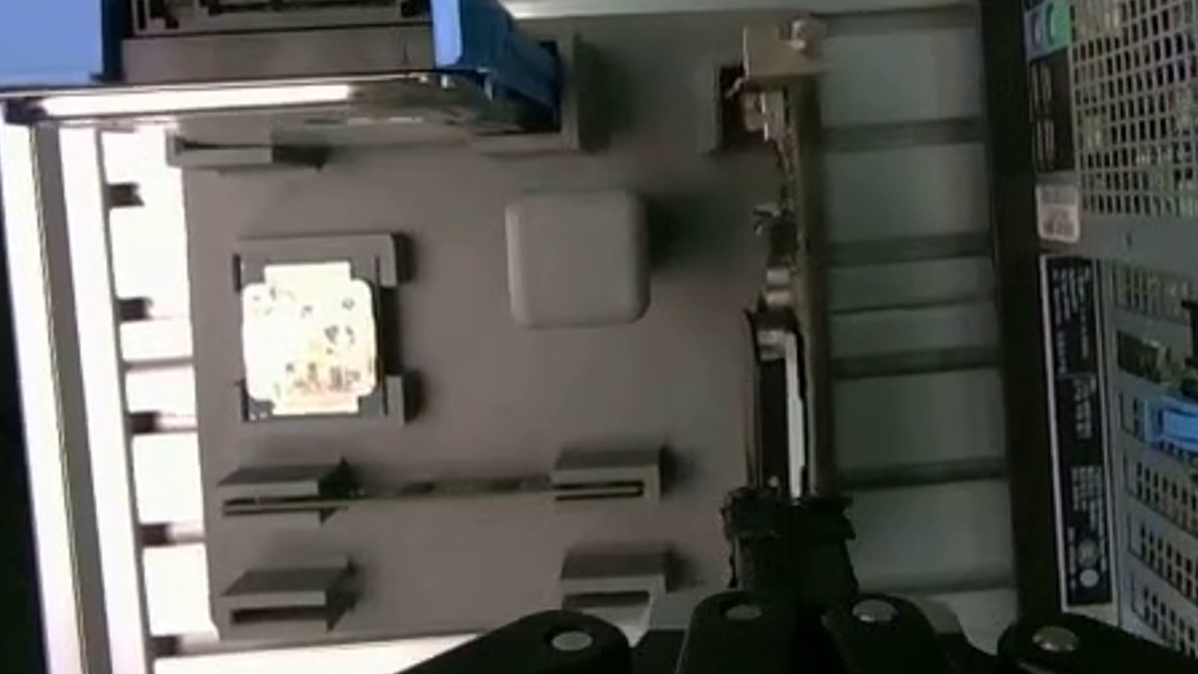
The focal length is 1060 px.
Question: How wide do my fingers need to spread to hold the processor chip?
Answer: The physical width of the processor chip comes out to 0.043 m.

